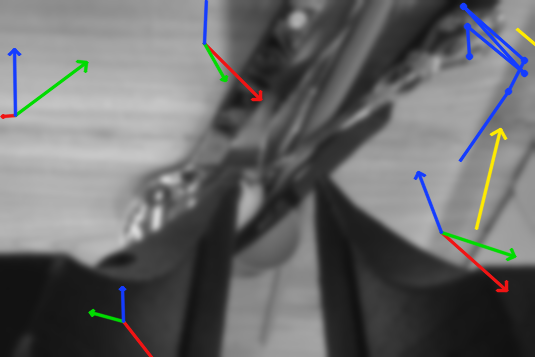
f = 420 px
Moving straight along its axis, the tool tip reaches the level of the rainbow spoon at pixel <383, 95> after 2.5 cm.
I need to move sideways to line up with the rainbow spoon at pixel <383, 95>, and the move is 3.8 cm to the right.
